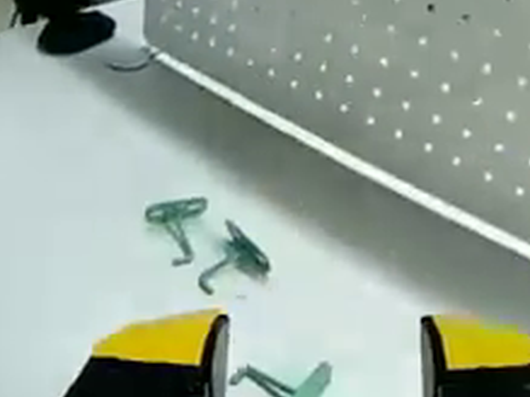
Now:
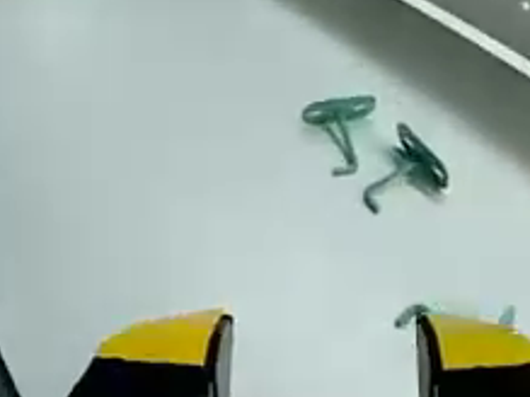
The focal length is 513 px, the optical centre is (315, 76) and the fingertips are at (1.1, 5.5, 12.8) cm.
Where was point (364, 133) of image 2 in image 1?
[197, 229]
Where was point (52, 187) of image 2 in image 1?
out of view
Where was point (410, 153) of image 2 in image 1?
[237, 244]
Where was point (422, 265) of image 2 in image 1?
[252, 336]
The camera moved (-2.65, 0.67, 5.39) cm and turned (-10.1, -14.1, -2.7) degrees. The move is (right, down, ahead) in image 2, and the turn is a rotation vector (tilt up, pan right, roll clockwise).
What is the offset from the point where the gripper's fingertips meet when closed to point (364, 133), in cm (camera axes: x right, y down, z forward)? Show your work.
Same point in image 1: (197, 229)
Lens distortion: too large to triangulate
Estimated depth: about 30.2 cm
Right of the camera = (x - centre x) * depth / focal length = (364 - 315) * 30.2 / 513 = 2.9 cm
Down from the camera = (y - centre y) * depth / focal length = (133 - 76) * 30.2 / 513 = 3.4 cm
From the fingertips = (right, down, depth) - fingertips = (2.9, 3.4, 30.2) - (1.1, 5.5, 12.8) = (1.8, -2.1, 17.4) cm
Between the fingers? no
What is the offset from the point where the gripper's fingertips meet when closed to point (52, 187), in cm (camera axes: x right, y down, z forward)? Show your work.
Same point in image 1: out of view, so can't triangulate
Estimated depth: about 25.0 cm
Right of the camera: about -14.5 cm
Down from the camera: about 6.1 cm
From the fingertips = (right, down, depth) - fingertips = (-14.5, 6.1, 25.0) - (1.1, 5.5, 12.8) = (-15.6, 0.6, 12.2) cm
Between the fingers? no
